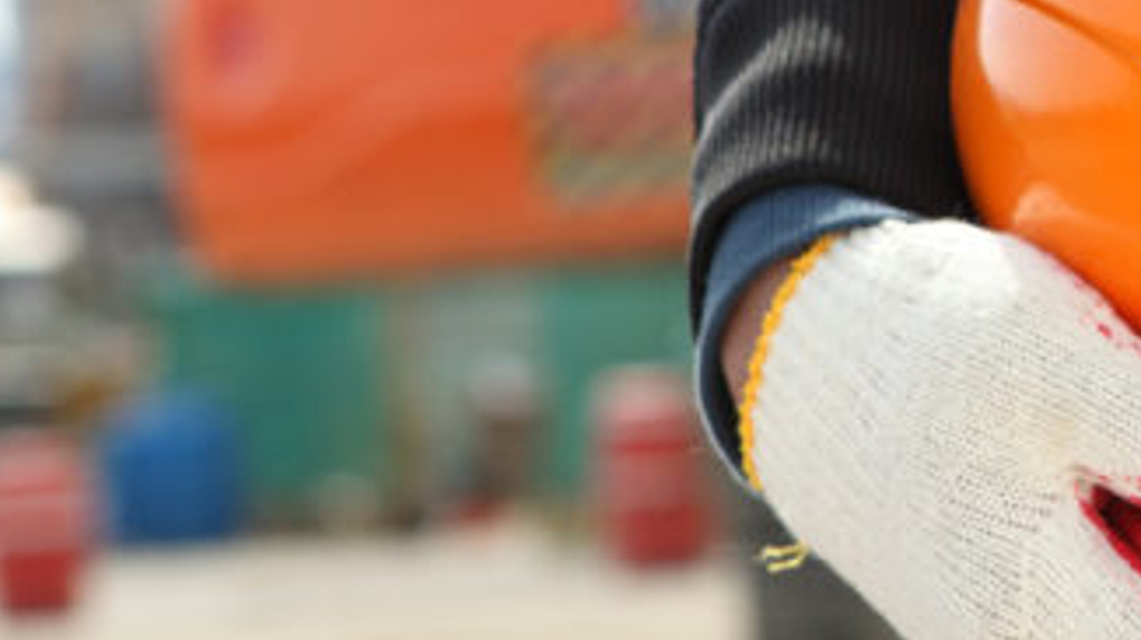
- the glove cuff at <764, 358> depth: 115.0 cm
